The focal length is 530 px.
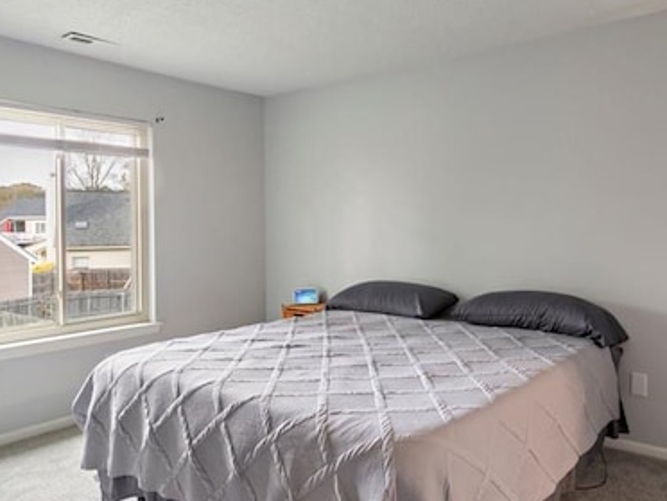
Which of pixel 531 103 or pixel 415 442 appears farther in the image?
pixel 531 103

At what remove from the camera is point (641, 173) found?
2682 millimetres

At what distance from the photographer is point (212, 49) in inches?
131

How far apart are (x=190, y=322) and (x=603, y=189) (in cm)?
307

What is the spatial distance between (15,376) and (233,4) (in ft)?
8.20

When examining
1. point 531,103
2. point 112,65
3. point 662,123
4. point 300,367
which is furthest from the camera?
point 112,65

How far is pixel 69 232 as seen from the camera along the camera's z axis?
3.63 metres

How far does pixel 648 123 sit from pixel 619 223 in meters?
0.55

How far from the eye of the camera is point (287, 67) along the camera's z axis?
3.69 metres

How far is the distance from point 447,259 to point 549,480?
1.82 metres

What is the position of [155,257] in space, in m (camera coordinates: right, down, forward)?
(-1.27, 0.04, 3.96)

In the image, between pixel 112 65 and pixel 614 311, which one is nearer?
pixel 614 311

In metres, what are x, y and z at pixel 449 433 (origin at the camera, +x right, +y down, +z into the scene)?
(0.34, 0.52, 1.51)

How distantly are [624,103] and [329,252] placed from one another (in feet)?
7.74

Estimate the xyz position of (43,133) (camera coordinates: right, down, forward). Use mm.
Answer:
(-1818, -749, 3507)

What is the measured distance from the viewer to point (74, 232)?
366 centimetres

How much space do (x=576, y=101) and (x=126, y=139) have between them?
119 inches

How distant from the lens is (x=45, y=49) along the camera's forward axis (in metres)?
3.38

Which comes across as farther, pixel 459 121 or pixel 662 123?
pixel 459 121

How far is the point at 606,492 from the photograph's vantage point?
7.73ft

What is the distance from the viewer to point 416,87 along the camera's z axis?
3.62 meters

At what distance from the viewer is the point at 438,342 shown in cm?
261

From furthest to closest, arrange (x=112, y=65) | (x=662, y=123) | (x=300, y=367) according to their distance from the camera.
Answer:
(x=112, y=65), (x=662, y=123), (x=300, y=367)
